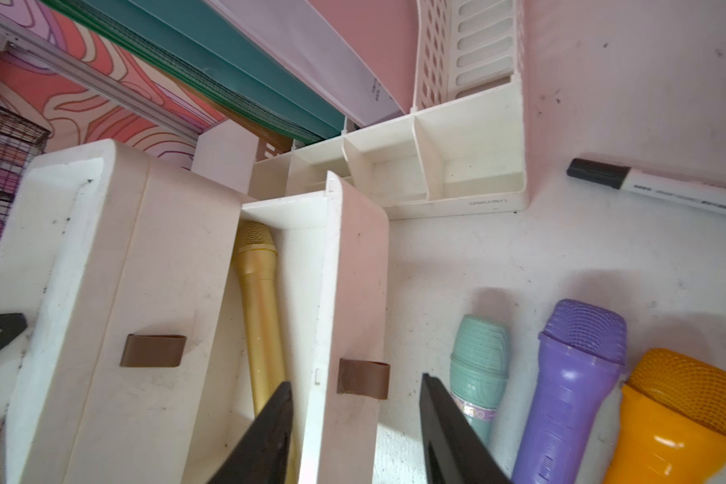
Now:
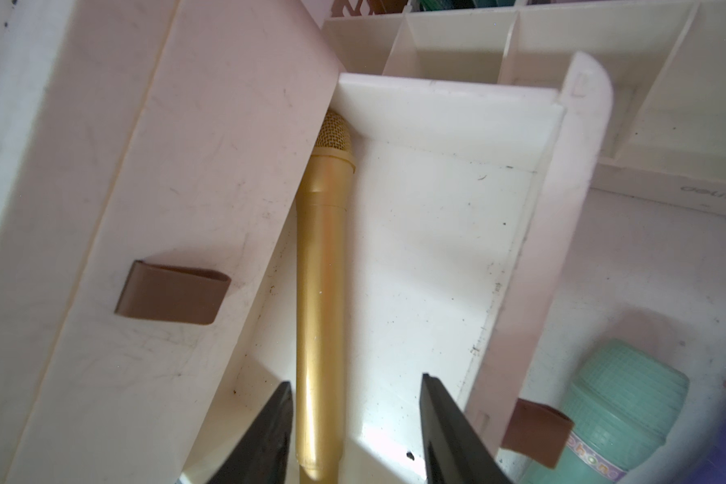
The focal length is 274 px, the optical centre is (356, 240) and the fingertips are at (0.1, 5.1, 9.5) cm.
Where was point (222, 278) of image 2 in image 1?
[180, 337]
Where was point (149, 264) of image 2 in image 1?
[136, 335]
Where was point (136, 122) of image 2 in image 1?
[123, 266]
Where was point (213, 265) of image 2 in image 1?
[176, 331]
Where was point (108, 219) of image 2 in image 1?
[113, 314]
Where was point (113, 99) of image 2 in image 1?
[112, 260]
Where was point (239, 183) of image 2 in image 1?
[185, 281]
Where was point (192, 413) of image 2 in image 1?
[178, 442]
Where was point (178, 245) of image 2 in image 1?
[152, 322]
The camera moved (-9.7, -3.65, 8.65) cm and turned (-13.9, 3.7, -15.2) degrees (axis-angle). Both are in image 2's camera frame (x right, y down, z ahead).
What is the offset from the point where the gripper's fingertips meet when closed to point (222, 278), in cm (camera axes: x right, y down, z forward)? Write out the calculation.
Match in image 1: (180, 337)
Lens distortion: small
With the camera's turn undone = (180, 337) rotated by (13.9, -3.7, 15.2) degrees = (150, 219)
Disparity in x = 150 − 222 = -72 px
Pixels from centre = 150 − 356 = -206 px
Depth = (focal length × move right − pixels from centre × move ahead) ÷ disparity = (274 × (-9.7) − (-206) × 8.65) ÷ (-72) = (-2657.8 − (-1781.9)) ÷ (-72) = -875.9 ÷ (-72) = 12.2 cm
Right of the camera = (x − centre x) × depth ÷ focal length = (222 − 356) × 12.2 ÷ 274 = -6.0 cm
Down from the camera = (y − centre y) × depth ÷ focal length = (278 − 240) × 12.2 ÷ 274 = 1.7 cm
Offset = (right, down, depth) − fingertips = (-6.0, 1.7, 12.2) − (0.1, 5.1, 9.5) = (-6.1, -3.4, 2.7) cm
Would closing now pinch that exact spot? no
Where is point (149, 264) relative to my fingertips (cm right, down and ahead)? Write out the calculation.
Match in image 1: (136, 335)
Lens distortion: small, but non-square pixels can throw off triangulation
Depth by eye ≈ 10.3 cm
Right of the camera = (x − centre x) × depth ÷ focal length = (149 − 356) × 10.3 ÷ 274 = -7.8 cm
Down from the camera = (y − centre y) × depth ÷ focal length = (264 − 240) × 10.3 ÷ 274 = 0.9 cm
Offset = (right, down, depth) − fingertips = (-7.8, 0.9, 10.3) − (0.1, 5.1, 9.5) = (-7.9, -4.2, 0.8) cm
Would closing now pinch that exact spot? no
